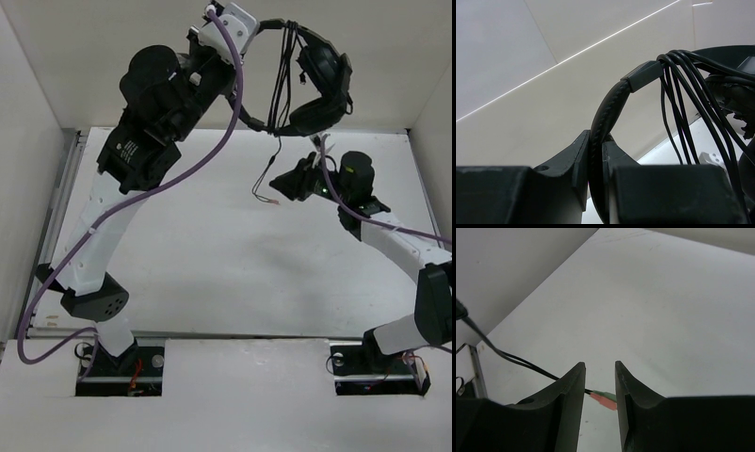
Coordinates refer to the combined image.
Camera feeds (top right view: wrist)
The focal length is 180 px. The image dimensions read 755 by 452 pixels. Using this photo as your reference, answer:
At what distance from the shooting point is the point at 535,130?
0.565m

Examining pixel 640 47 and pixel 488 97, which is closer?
pixel 488 97

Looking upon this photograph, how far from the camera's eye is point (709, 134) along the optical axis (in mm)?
826

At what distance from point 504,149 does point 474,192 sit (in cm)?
58.9

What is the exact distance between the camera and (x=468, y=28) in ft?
1.371

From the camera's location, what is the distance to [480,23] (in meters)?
0.424

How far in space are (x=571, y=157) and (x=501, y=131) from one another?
1.699 feet

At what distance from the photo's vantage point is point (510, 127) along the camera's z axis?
52.7 cm

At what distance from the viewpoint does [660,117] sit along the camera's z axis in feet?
2.719

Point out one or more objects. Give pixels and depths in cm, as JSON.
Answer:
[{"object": "headband", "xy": [609, 107], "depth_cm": 11.4}]

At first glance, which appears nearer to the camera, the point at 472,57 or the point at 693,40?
the point at 472,57

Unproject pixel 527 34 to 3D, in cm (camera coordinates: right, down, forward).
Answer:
(-20.7, -21.0, 47.5)

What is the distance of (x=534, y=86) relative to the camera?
51.7 centimetres

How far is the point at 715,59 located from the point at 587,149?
10.3 centimetres

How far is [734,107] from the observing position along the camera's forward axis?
127mm

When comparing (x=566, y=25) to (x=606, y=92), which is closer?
(x=566, y=25)

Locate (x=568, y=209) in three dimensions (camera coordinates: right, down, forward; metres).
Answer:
(-0.013, 0.032, 0.060)

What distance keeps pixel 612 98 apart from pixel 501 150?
541 mm
